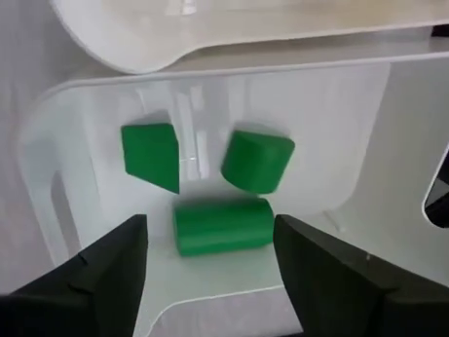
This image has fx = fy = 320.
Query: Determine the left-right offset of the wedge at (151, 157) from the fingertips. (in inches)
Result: Left 1.0 in.
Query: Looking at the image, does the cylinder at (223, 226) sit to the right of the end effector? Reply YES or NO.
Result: YES.
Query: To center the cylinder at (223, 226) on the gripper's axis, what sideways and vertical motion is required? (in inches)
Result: Right 0.7 in / down 1.8 in.
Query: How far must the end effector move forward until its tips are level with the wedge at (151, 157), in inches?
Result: Approx. 3.0 in.
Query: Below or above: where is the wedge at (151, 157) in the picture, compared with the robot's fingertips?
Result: Above.
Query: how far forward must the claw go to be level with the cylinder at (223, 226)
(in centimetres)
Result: Approx. 8.1 cm.
